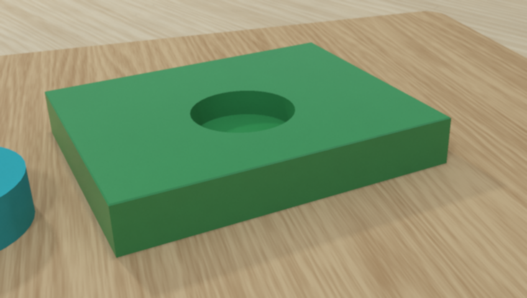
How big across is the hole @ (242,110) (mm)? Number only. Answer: 44
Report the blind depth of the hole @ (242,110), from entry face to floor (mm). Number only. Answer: 11
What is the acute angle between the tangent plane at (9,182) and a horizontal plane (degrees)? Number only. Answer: 0
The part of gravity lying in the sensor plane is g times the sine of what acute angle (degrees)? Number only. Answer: 63
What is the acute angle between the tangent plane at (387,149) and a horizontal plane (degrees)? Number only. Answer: 90
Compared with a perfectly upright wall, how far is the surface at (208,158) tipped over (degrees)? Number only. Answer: 90
